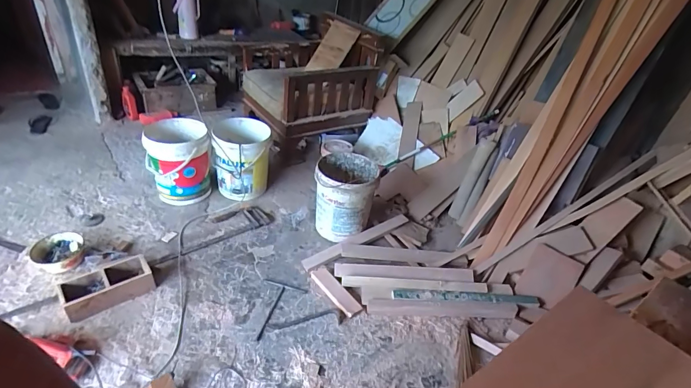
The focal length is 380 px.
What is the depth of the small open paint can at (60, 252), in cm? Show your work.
Endpoints: (28, 252), (84, 252)
Physical span ~ 23.4 cm
Span in pixels = 84 - 28 = 56 px
Distance = focal length * physical span / span in pixels = 380 * 23.4 / 56 = 158.8 cm
